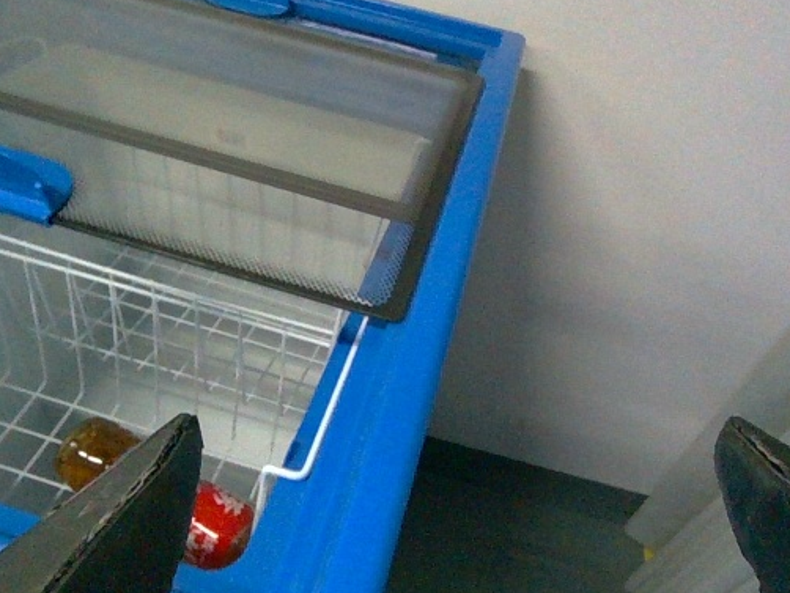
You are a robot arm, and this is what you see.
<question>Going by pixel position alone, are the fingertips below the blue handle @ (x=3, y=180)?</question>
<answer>Yes</answer>
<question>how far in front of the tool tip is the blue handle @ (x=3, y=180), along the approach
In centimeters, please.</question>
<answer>25.6 cm</answer>
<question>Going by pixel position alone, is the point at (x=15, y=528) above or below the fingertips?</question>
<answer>Below</answer>
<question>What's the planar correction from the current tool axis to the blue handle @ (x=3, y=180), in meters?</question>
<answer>Left 0.231 m, then down 0.047 m</answer>
